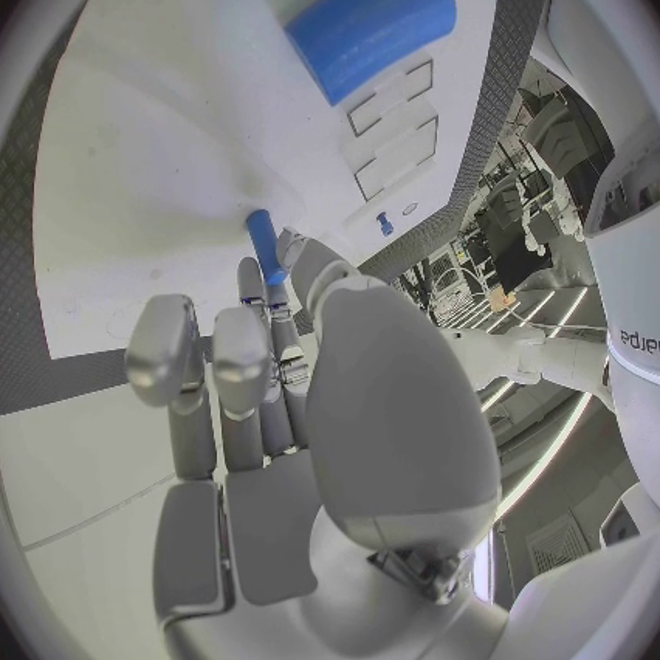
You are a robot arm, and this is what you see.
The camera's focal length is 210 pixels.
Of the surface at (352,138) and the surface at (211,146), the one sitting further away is the surface at (352,138).
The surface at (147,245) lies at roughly 9.5 centimetres from the camera.
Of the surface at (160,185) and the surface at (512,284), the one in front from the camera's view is the surface at (160,185).
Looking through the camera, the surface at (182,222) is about 9.9 centimetres away.
